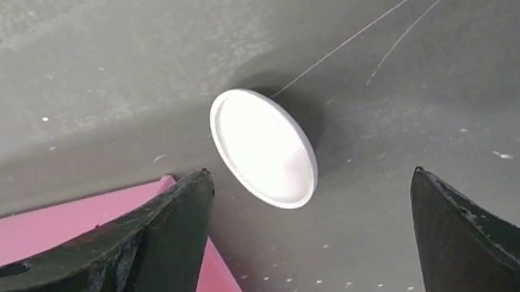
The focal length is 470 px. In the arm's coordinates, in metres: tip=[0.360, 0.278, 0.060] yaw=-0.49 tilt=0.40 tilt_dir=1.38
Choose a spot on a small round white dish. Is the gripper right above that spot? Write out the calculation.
Small round white dish: pixel (266, 149)
Spot straight below the gripper: (318, 149)
Gap right in the image ≈ -0.023 m
Gap up in the image ≈ -0.010 m
Image right, in the arm's axes = (cos(yaw), sin(yaw)) = (cos(-0.49), sin(-0.49)) = (0.882, -0.471)
Image up, in the arm's axes = (-sin(yaw), cos(yaw)) = (0.471, 0.882)
Move = gap right × image right + gap up × image up = -0.023 × (0.882, -0.471) + (-0.010) × (0.471, 0.882) = (-0.025, 0.002) m
Target = tip + move = (0.360, 0.278) + (-0.025, 0.002) = (0.335, 0.280) m
Length of the move = √((-0.025)² + 0.002²) = 0.025 m
Lined up (within 0.02 m)? 0.025 ≥ 0.02, so no
